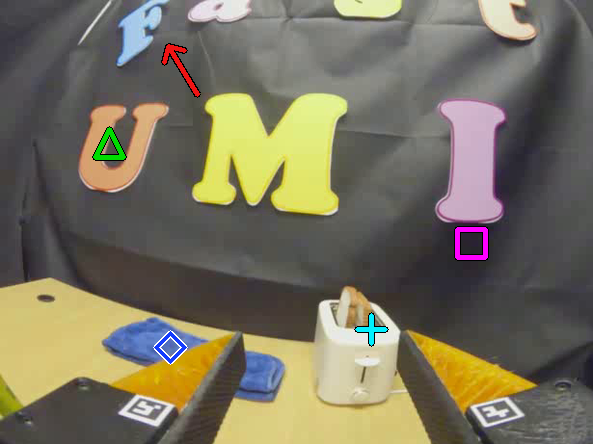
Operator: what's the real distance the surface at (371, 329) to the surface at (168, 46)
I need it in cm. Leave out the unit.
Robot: 101.6
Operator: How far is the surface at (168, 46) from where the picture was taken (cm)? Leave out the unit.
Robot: 76.2
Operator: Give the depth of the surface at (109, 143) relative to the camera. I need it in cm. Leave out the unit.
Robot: 76.8
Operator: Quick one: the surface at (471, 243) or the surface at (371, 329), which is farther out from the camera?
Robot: surface at (471, 243)
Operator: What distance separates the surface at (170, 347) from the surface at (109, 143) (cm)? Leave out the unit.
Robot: 65.6
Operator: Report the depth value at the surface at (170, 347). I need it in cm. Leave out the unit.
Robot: 53.4
